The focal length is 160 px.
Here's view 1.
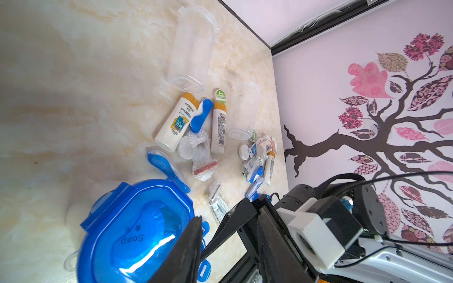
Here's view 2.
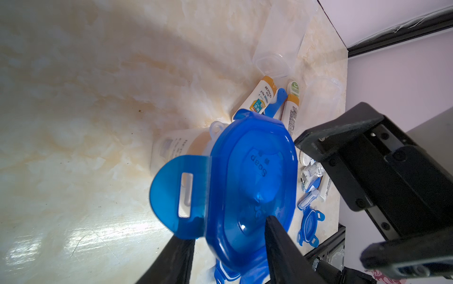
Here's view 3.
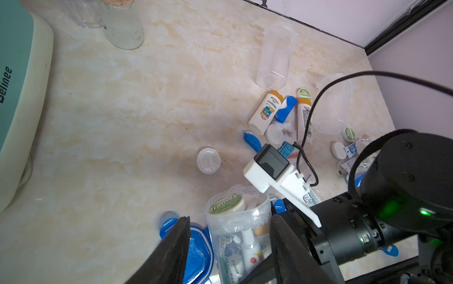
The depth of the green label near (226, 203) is 0.179 metres.
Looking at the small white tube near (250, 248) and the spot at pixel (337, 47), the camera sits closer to the small white tube near (250, 248).
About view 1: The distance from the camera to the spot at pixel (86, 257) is 0.101 metres.
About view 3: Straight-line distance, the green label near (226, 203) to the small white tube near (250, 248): 0.047 metres.
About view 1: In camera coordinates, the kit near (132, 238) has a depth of 0.120 metres.
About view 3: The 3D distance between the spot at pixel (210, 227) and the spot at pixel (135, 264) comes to 0.144 metres.
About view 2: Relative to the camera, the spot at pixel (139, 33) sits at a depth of 0.181 metres.
